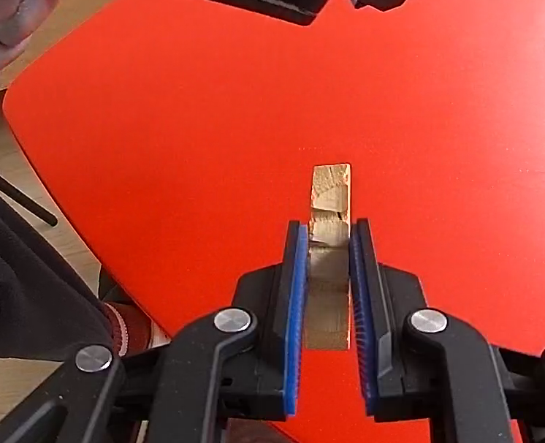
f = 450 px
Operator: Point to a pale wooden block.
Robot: column 331, row 188
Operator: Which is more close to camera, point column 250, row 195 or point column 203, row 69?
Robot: In this photo, of point column 250, row 195 and point column 203, row 69, the one closer to the camera is point column 250, row 195.
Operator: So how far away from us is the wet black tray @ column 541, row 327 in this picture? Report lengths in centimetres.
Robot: I can't spot any wet black tray.
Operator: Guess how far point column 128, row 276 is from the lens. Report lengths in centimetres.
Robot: The camera is separated from point column 128, row 276 by 18.0 centimetres.
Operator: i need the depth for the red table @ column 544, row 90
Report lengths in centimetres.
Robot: The z-distance from the camera to the red table @ column 544, row 90 is 20.6 centimetres.
